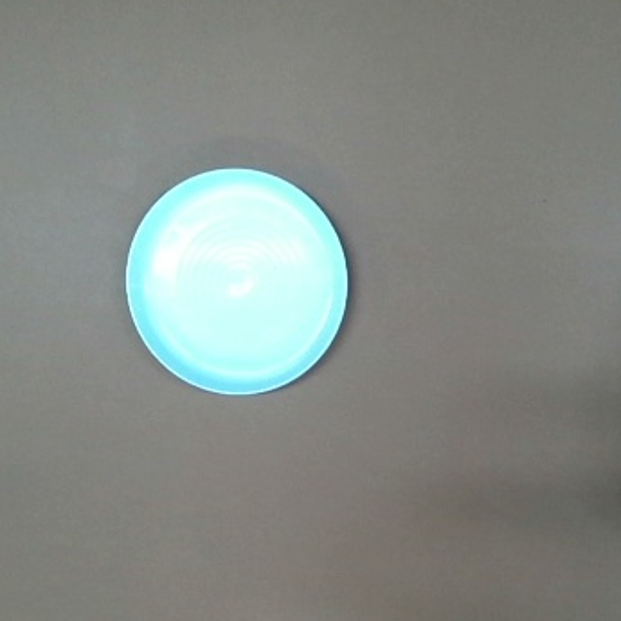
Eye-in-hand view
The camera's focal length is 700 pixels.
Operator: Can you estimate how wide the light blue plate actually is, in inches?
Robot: 7 in
